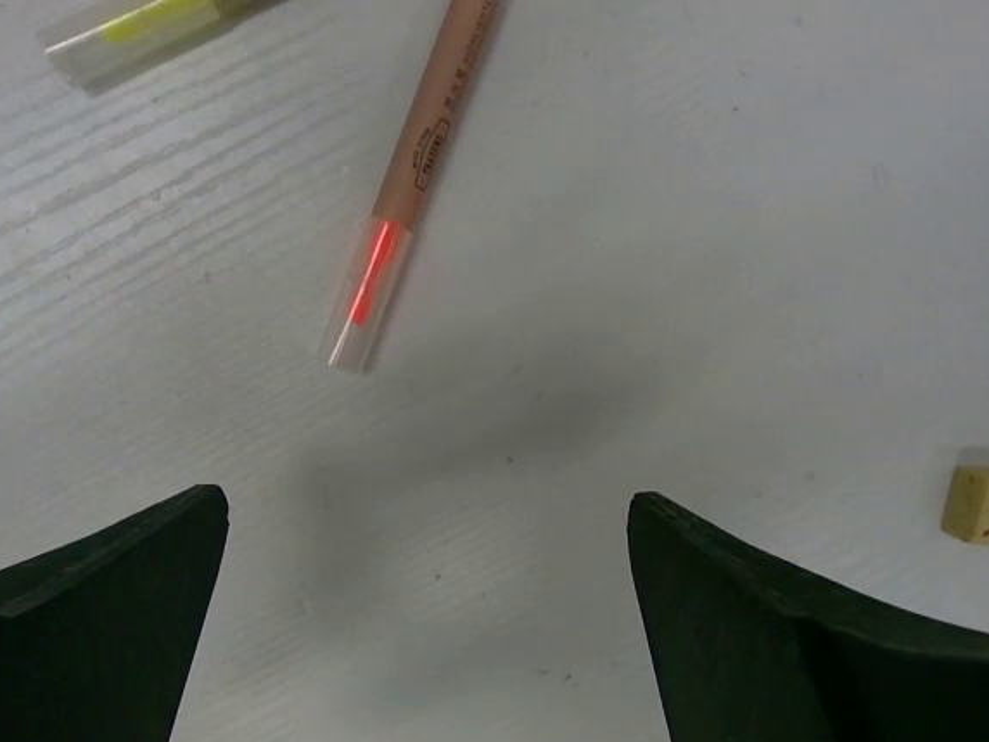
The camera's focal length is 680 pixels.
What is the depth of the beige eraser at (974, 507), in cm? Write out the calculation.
Real size ≈ 2.4 cm
Edge pixels: (974, 464), (974, 543)
Apparent size = 543 - 464 = 79 px
Distance = focal length · real size / apparent size = 680 · 2.4 / 79 = 20.7 cm
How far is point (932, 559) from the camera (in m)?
0.213
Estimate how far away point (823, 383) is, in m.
0.195
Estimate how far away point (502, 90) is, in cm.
16.8
